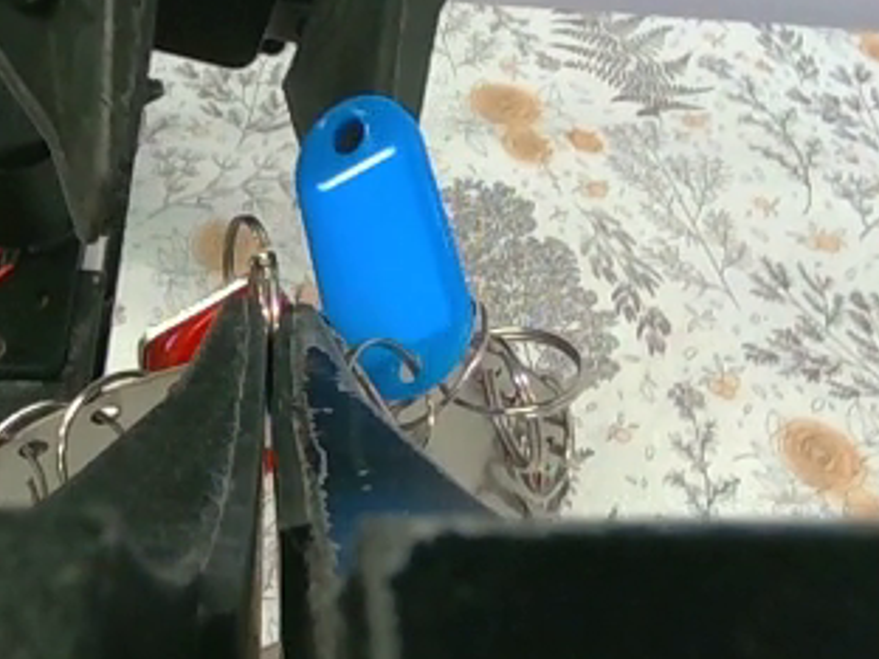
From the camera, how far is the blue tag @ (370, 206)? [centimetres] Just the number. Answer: 15
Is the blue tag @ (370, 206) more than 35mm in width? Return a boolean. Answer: false
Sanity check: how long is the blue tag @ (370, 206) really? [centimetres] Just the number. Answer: 4
